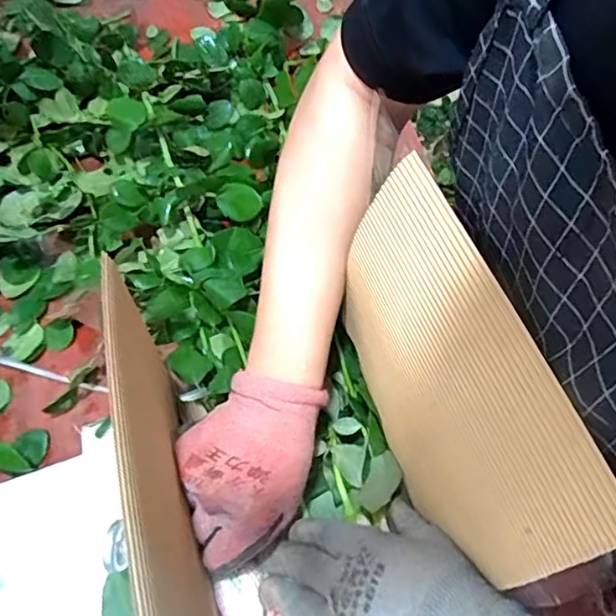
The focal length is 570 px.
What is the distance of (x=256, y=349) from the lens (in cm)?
39.1

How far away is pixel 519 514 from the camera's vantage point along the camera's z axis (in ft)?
0.849

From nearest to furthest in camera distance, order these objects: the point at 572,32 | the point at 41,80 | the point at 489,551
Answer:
the point at 572,32, the point at 489,551, the point at 41,80

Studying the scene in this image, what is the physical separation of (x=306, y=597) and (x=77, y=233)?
1.386ft

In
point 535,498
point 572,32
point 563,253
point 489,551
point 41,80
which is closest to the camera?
point 572,32

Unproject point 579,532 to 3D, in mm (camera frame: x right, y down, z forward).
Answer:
(112, 92, 230)

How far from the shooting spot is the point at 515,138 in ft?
0.771

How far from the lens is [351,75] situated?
343mm

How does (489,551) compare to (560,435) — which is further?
(489,551)

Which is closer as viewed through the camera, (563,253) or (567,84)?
(567,84)

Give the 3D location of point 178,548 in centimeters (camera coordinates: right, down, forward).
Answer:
(-7.1, 13.3, 33.9)

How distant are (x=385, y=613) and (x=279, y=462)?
0.104 m

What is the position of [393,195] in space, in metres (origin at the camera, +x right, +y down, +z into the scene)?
(0.049, -0.064, 0.317)

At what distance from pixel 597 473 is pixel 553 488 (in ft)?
0.076

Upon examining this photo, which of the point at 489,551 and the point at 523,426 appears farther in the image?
the point at 489,551

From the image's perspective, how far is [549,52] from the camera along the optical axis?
200mm

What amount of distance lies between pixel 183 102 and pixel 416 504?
1.592 ft

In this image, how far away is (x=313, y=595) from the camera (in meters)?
0.360

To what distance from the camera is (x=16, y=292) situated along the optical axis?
0.594m

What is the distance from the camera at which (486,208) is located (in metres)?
0.276

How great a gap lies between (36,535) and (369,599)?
0.901 ft

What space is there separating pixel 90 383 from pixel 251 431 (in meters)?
0.225

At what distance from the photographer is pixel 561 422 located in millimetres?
238
